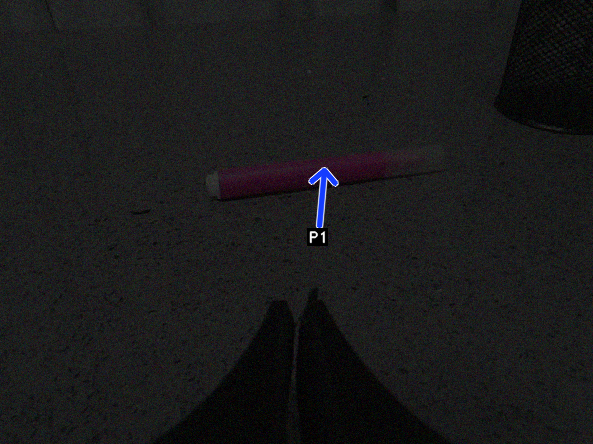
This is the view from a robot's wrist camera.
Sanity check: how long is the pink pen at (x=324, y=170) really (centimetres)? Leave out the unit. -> 14
